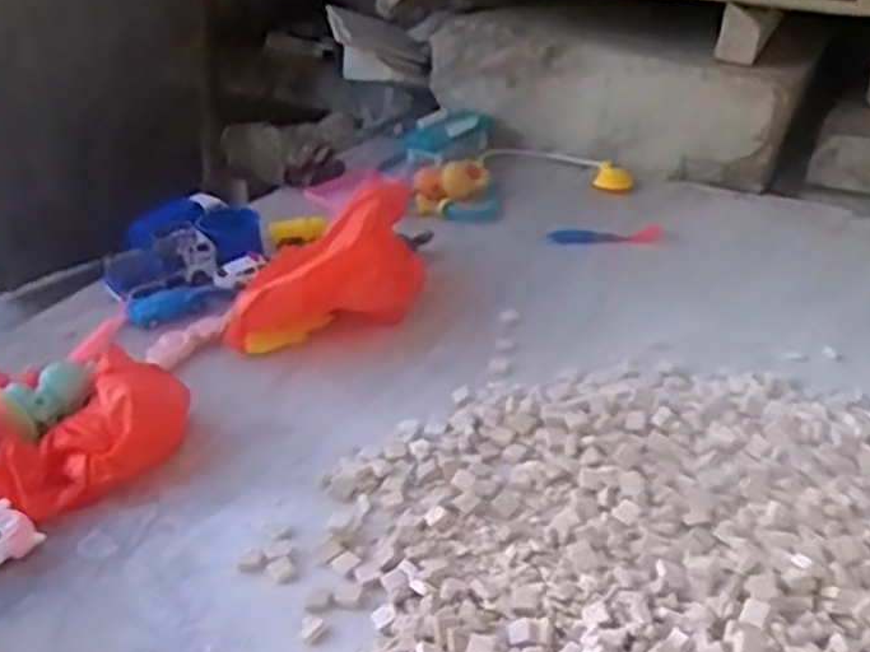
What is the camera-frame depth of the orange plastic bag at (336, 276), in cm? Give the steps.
Opposite edges: (224, 340), (408, 188)
Physical span parallel to the image plane ≈ 21.6 cm
Apparent span = √((408 - 224)² + (340 - 188)²) = 239 px
Focal length ≈ 910 px
Distance = focal length · physical span / apparent span = 910 · 21.6 / 239 = 82.2 cm
